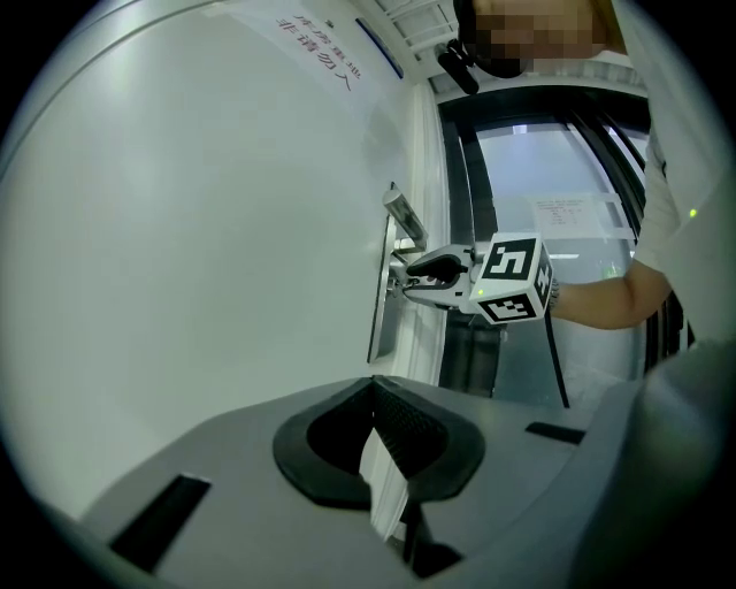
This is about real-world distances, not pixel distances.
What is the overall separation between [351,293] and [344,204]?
0.117m

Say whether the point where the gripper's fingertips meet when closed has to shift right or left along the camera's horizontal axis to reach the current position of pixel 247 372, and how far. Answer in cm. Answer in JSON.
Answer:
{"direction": "left", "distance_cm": 11.1}

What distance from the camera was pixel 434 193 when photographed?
0.405 meters

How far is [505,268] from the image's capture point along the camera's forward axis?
5.72 inches

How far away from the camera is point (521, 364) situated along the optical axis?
50.3 centimetres

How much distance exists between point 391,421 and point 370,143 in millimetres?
373

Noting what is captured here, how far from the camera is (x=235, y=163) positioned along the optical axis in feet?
0.338

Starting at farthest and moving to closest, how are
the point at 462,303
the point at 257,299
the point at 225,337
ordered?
1. the point at 462,303
2. the point at 257,299
3. the point at 225,337

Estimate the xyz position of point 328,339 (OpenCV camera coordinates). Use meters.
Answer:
(-0.048, 0.053, 0.193)

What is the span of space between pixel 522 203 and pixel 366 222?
82.2 centimetres

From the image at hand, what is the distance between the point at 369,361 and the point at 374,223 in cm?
21.3

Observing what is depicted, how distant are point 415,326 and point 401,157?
0.383m

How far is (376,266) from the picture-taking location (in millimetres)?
266

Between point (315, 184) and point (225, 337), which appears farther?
point (315, 184)

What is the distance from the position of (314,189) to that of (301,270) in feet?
0.306

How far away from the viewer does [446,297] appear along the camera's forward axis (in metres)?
0.220

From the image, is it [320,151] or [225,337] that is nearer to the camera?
[225,337]

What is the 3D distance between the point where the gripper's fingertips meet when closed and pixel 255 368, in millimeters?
108

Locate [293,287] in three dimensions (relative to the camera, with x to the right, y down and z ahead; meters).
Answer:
(-0.073, -0.006, 0.159)

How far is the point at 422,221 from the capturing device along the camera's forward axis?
1.164ft

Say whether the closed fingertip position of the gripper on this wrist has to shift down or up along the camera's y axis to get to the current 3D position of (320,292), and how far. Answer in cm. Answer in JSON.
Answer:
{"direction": "up", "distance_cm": 5.4}

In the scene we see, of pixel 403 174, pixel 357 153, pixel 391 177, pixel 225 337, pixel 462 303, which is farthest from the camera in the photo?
pixel 403 174

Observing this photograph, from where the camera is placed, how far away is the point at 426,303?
25.1 centimetres

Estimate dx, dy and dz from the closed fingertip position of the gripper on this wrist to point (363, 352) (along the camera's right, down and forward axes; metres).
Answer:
(-0.017, 0.033, 0.135)

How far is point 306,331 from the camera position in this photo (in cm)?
17.1

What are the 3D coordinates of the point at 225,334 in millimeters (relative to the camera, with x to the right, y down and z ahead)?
(-111, 31, 110)

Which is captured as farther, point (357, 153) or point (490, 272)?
point (357, 153)
